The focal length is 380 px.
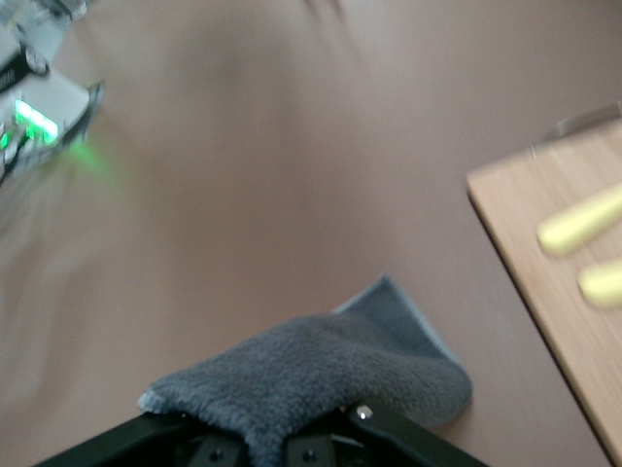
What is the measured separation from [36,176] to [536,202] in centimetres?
83.8

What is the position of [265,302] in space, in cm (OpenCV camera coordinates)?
(-5.0, 7.0, 39.3)

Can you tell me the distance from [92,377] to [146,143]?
0.375 meters

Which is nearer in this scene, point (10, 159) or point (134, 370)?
point (134, 370)

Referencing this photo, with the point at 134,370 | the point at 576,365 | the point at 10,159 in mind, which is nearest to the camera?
the point at 576,365

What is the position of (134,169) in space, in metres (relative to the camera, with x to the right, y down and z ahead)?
(-0.288, -0.105, 0.603)

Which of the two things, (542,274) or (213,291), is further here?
(213,291)

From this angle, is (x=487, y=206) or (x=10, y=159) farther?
(x=10, y=159)

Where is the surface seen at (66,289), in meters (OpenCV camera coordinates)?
(-0.345, 0.076, 0.521)

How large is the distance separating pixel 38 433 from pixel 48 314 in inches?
6.16

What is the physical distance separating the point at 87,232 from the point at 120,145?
0.582ft

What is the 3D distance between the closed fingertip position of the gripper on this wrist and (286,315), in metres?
0.211

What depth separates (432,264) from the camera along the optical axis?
0.345 metres

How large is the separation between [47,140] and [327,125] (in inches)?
24.02

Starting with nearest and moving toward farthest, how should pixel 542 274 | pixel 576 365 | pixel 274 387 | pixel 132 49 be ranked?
pixel 274 387 < pixel 576 365 < pixel 542 274 < pixel 132 49

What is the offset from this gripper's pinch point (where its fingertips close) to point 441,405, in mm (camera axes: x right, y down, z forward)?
(79, 31, 35)

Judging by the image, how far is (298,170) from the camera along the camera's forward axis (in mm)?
463

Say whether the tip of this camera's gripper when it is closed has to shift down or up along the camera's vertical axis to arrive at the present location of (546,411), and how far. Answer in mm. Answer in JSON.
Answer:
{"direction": "down", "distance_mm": 64}

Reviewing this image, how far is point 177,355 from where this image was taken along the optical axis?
0.401m

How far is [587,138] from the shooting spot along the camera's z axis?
34.0cm

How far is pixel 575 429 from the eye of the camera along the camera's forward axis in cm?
25.1

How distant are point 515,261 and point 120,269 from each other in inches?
18.26

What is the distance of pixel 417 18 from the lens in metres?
0.519

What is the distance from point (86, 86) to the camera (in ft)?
2.791

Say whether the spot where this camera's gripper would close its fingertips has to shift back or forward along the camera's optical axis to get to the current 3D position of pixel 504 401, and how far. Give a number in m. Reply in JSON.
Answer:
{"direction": "forward", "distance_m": 0.109}

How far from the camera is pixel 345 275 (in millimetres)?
373

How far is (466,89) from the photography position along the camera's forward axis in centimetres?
42.4
